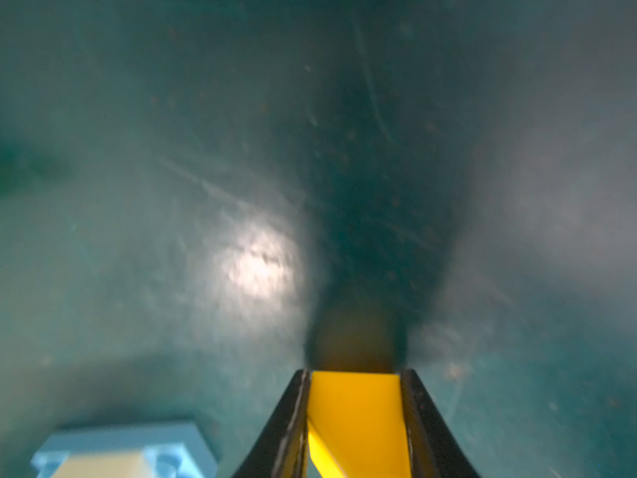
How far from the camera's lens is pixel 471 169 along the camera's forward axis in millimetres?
67

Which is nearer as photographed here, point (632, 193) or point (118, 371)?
point (632, 193)

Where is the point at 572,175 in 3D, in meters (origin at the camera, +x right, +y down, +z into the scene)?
(0.069, -0.016, 0.065)

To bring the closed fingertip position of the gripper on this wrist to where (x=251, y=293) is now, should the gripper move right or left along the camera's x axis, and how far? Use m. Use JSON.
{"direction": "left", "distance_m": 0.033}

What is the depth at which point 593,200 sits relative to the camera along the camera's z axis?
0.218 ft

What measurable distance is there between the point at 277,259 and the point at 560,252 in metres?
0.09

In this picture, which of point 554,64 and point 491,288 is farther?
point 491,288

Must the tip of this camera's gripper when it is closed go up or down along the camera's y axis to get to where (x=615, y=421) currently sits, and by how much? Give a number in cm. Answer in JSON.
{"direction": "down", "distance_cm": 2.4}

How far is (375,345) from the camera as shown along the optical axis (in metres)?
0.10

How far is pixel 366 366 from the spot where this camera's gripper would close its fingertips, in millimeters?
10

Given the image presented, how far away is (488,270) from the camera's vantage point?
3.11 inches

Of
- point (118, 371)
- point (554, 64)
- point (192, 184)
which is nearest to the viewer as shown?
point (554, 64)

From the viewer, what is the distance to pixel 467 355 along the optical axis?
94 millimetres

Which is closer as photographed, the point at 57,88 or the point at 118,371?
the point at 57,88

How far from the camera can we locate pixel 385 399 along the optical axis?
0.08 m

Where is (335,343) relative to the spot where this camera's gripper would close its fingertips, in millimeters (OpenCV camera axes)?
(-5, -14, 2)

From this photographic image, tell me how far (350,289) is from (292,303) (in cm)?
2.0

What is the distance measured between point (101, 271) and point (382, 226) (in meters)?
0.09

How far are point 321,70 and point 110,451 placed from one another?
152 mm

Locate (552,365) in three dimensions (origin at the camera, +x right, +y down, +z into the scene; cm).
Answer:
(8.8, 4.4, 9.2)

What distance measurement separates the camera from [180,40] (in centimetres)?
6.4

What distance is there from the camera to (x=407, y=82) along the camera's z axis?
0.201 feet

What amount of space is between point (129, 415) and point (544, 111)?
0.18 m

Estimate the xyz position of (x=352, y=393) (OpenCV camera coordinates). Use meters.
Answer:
(0.011, 0.044, 0.082)

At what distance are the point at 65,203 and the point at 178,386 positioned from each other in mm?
73

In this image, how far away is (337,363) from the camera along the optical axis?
0.332 ft

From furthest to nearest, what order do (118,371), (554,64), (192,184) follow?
(118,371)
(192,184)
(554,64)
